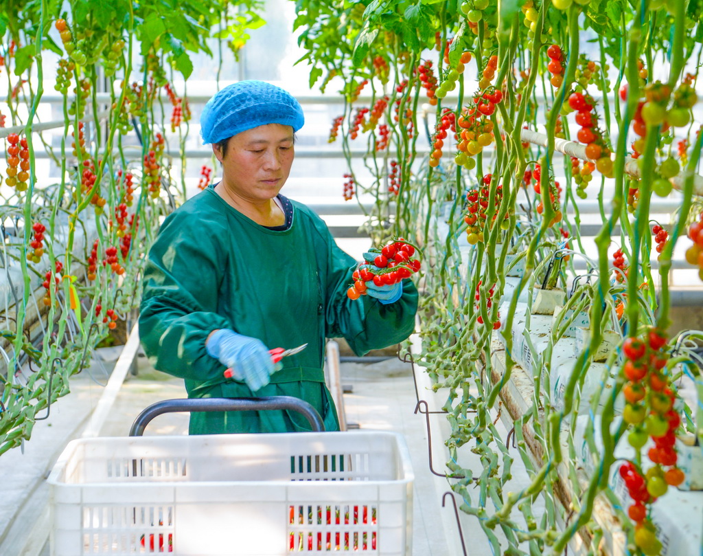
> need width of the blue latex glove at (241, 357)
Options: 86 centimetres | 9 centimetres | 41 centimetres | 20 centimetres
9 centimetres
> Along its longest axis, how long is the red-handled scissors at (274, 356)?
Options: 19 centimetres | 10 centimetres | 33 centimetres | 59 centimetres
19 centimetres
> how far is it the red-handled scissors at (274, 356) to the worker at (257, 275)
Options: 37 centimetres | 60 centimetres
37 centimetres
